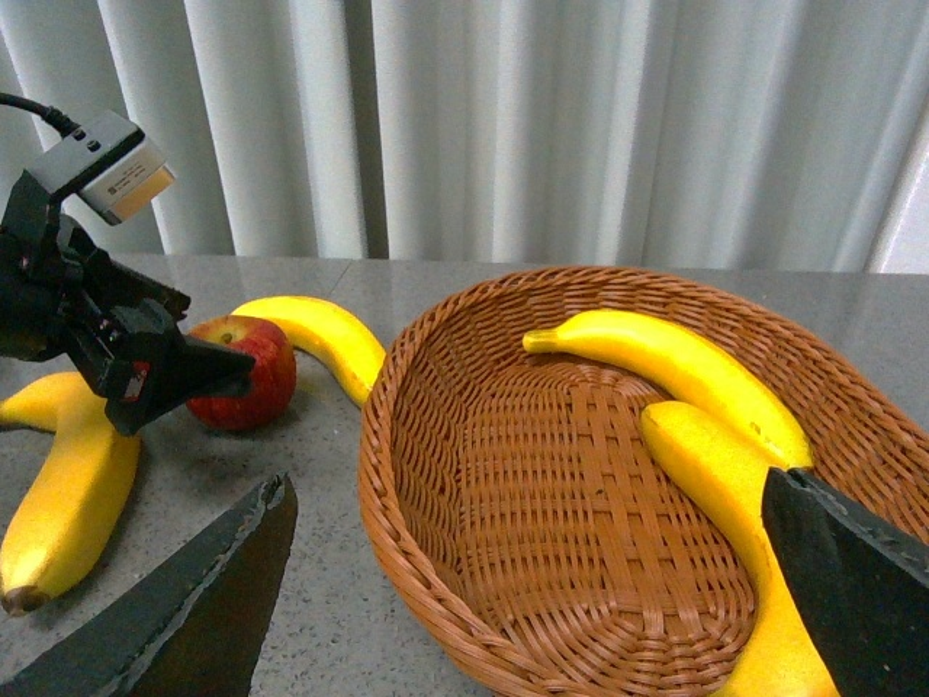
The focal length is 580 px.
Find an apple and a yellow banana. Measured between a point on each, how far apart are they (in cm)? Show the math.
Apple: pixel (259, 337), depth ≈ 36.4 cm
Yellow banana: pixel (659, 349), depth ≈ 37.6 cm
Gap in the image plane ≈ 25.6 cm
Depth gap = 37.6 − 36.4 = 1.2 cm
Distance = √(gap in the image plane² + depth gap²) = √(25.6² + 1.2²) = 25.6 cm
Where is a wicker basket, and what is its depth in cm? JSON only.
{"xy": [530, 533], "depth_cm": 28.6}
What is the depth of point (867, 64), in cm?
55.0
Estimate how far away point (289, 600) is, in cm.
26.1
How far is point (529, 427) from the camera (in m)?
0.361
